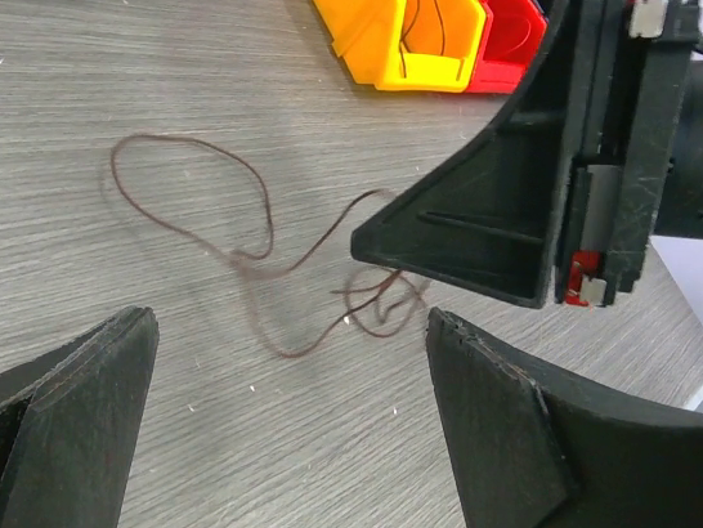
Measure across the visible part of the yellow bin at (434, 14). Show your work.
Physical span: about 14.0 cm
Edge pixels: (325, 21), (486, 21)
Apparent span = 486 - 325 = 161 px
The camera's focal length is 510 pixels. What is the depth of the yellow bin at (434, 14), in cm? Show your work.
Depth = focal length * physical span / apparent span = 510 * 14.0 / 161 = 44.3 cm
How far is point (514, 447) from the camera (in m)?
0.09
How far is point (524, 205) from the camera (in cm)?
17.5
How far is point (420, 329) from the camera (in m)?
0.34
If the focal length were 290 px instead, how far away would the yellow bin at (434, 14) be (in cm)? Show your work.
Depth = focal length * physical span / apparent span = 290 * 14.0 / 161 = 25.2 cm
